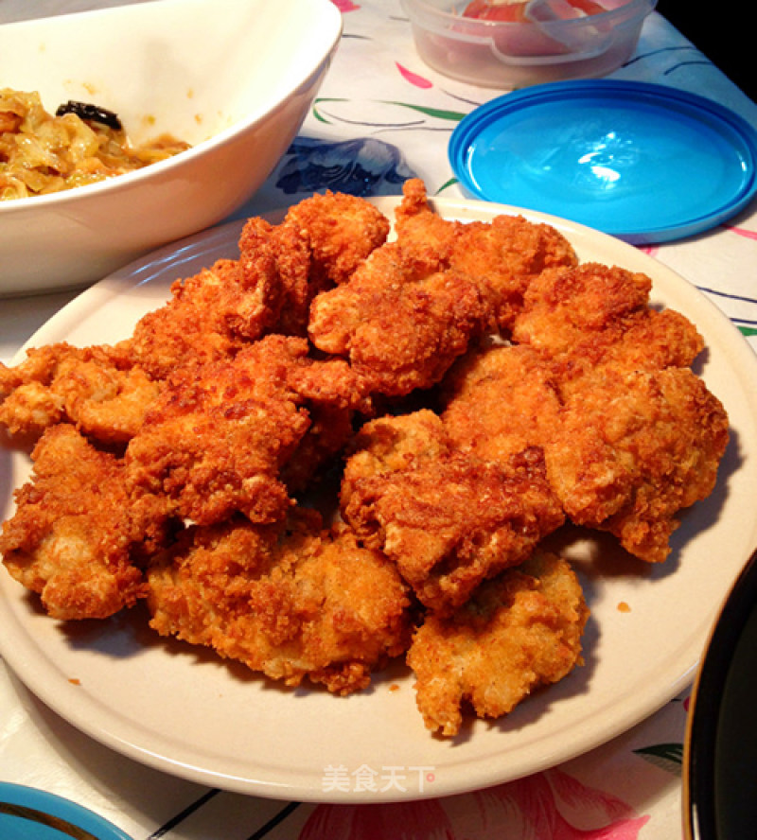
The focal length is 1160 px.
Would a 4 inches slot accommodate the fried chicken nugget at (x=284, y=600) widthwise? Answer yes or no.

Yes.

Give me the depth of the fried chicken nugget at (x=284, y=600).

Around 14 inches.

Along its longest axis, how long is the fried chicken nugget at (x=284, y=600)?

Around 3 inches.

